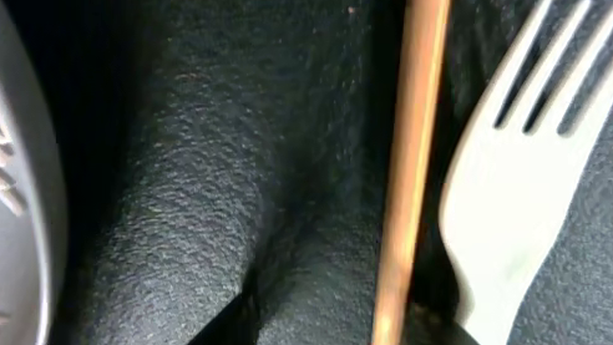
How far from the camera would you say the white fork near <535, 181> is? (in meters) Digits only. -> 0.075
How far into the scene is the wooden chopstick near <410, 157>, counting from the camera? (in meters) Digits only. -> 0.076
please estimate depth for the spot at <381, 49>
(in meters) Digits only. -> 0.074
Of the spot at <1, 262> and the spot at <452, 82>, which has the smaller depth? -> spot at <452, 82>
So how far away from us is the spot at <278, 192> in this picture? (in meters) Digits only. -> 0.087
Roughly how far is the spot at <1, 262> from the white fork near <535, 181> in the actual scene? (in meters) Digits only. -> 0.115
